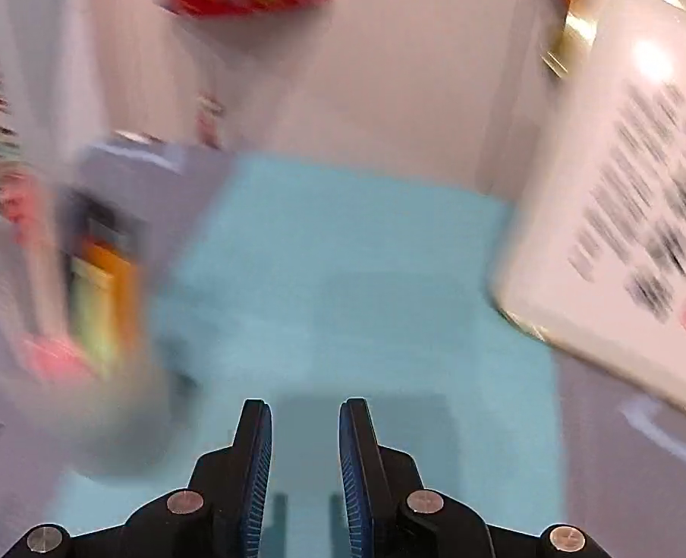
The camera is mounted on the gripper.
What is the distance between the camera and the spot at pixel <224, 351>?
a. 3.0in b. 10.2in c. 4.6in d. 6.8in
b
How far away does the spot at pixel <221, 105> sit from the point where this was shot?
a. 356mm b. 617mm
b
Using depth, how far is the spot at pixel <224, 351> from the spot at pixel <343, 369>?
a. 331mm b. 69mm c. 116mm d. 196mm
b
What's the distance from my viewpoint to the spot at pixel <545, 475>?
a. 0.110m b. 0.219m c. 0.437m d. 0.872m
b
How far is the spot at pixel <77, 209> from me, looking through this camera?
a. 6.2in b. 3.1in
a
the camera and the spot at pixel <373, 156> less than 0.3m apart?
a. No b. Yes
a
